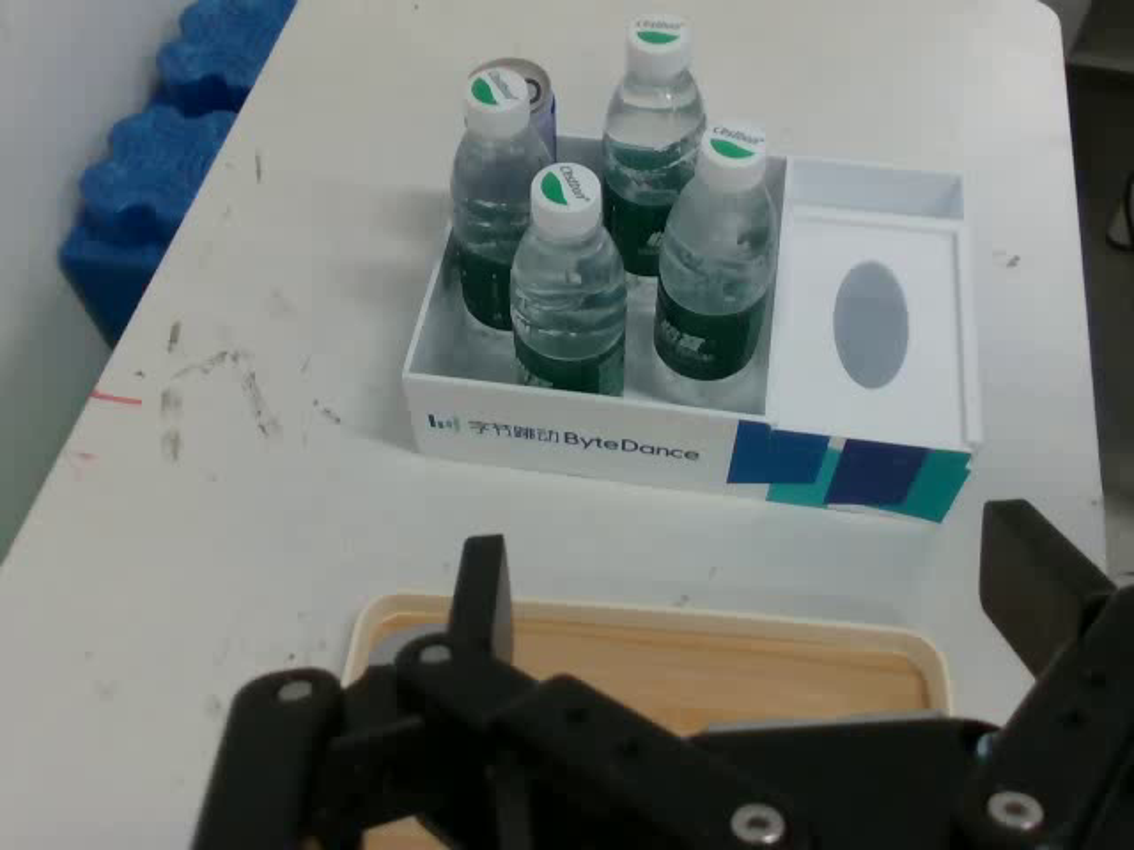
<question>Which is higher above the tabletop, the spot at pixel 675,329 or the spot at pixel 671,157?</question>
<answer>The spot at pixel 671,157.</answer>
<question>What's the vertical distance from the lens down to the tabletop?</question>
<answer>Roughly 530 mm.</answer>
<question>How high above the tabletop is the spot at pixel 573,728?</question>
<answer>Roughly 419 mm.</answer>
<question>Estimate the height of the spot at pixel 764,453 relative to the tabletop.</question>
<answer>Roughly 49 mm.</answer>
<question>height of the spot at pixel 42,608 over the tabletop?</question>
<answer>Roughly 0 mm.</answer>
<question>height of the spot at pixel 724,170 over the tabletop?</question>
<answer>Roughly 186 mm.</answer>
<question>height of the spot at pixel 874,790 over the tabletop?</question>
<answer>Roughly 419 mm.</answer>
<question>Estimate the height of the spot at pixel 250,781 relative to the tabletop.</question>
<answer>Roughly 417 mm.</answer>
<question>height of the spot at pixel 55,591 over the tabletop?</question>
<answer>Roughly 0 mm.</answer>
